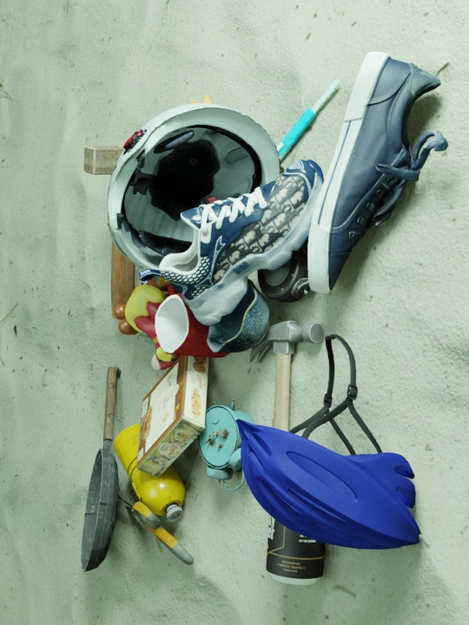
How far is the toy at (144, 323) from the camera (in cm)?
125.9
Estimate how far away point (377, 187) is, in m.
0.893
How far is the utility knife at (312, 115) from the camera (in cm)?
110.3
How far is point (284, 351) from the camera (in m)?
1.063
